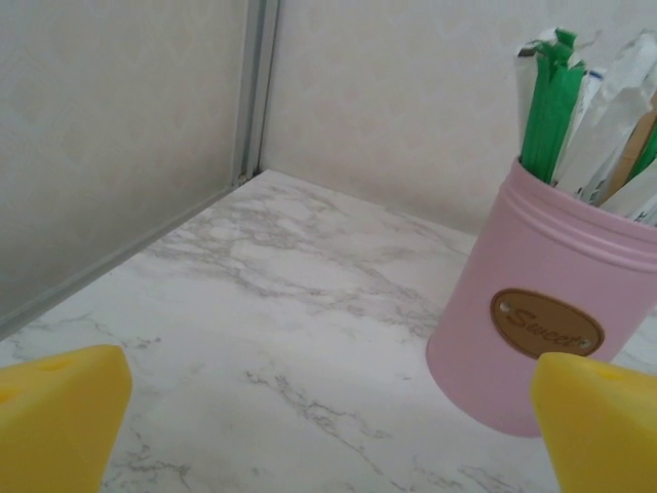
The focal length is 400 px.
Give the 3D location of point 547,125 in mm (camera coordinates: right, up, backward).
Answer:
(111, 60, -200)

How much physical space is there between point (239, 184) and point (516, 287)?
0.445 metres

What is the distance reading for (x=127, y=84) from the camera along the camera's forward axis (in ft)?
1.128

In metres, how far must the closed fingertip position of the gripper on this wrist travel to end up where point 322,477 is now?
0.150

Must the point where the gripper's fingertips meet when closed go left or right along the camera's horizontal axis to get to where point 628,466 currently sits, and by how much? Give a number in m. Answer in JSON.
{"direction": "right", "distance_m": 0.049}

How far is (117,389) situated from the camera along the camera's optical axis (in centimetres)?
9.1

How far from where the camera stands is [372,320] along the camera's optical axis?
12.97 inches

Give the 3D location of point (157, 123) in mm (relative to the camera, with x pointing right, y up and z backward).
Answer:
(-169, 120, -397)

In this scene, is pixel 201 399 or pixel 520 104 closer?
pixel 520 104

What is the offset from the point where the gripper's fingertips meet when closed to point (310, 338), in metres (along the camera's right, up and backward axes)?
(-0.013, -0.040, -0.203)

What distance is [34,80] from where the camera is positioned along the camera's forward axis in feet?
0.877

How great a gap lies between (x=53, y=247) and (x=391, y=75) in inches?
15.88

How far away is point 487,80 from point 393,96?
0.358 feet

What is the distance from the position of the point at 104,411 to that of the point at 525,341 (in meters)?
0.214

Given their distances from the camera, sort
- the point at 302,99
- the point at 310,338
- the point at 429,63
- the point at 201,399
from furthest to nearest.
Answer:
the point at 302,99
the point at 429,63
the point at 310,338
the point at 201,399

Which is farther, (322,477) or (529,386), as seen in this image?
(529,386)

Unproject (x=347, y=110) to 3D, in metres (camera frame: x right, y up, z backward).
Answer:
(0.027, 0.177, -0.529)

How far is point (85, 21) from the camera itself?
28.7cm

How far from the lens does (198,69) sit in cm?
43.1

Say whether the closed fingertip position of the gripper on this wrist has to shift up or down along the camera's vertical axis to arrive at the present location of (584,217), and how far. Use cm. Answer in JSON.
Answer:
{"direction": "up", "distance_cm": 4.3}

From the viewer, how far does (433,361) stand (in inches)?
11.46

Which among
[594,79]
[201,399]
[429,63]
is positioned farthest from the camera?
[429,63]

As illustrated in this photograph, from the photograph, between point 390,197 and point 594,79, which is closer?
point 594,79

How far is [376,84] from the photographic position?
502mm

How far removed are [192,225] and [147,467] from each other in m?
0.243

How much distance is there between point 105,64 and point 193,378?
0.253 meters

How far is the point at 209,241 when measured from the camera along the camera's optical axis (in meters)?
0.380
